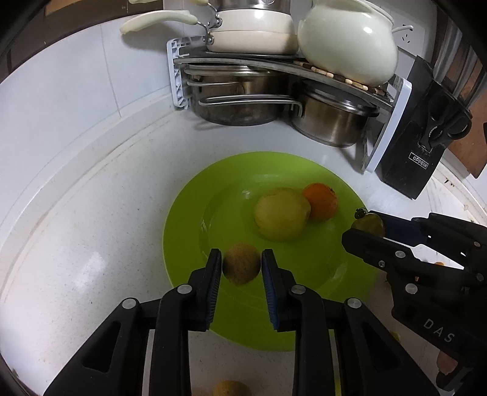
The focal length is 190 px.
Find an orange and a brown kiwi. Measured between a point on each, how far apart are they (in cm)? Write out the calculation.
Orange: pixel (320, 200), depth ≈ 16.7 cm
Brown kiwi: pixel (242, 264), depth ≈ 10.6 cm
Difference in the image plane ≈ 8.5 cm
Depth difference = 16.7 - 10.6 = 6.1 cm
Straight-line distance = √(difference in the image plane² + depth difference²) = √(8.5² + 6.1²) = 10.5 cm
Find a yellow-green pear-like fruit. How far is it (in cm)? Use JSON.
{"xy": [281, 214], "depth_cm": 14.9}
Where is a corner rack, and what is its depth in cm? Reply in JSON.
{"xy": [237, 60], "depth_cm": 21.7}
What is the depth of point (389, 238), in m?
0.11
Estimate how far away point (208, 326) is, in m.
0.07
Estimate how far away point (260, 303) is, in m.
0.14
